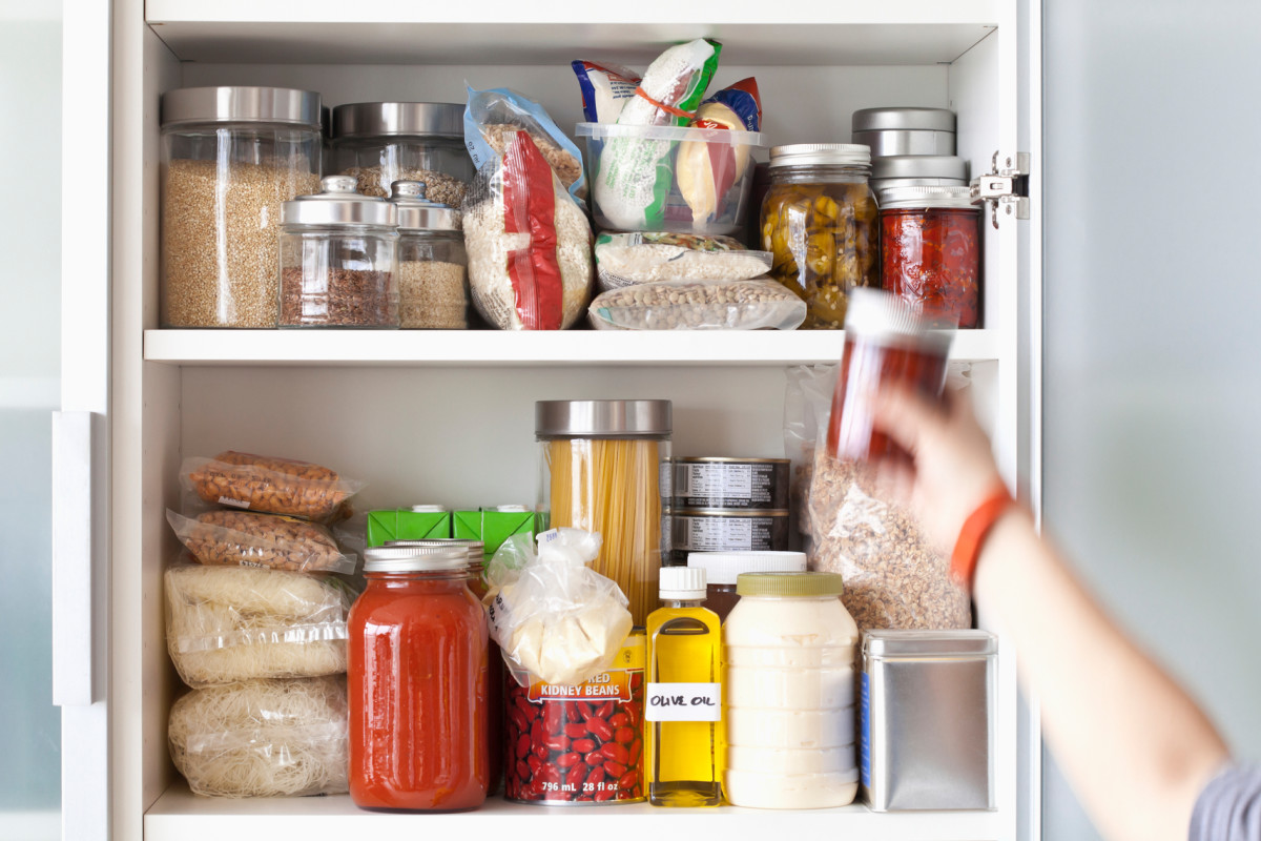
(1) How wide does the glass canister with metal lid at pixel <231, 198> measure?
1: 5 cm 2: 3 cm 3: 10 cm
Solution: 3
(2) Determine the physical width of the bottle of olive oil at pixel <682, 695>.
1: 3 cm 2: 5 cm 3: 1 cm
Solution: 2
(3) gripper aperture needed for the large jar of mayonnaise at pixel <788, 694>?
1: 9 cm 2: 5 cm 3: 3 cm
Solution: 1
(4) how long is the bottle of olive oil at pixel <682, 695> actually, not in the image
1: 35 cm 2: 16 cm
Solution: 2
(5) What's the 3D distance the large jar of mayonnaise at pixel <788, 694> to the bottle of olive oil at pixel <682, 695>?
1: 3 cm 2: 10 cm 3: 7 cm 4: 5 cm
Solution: 3
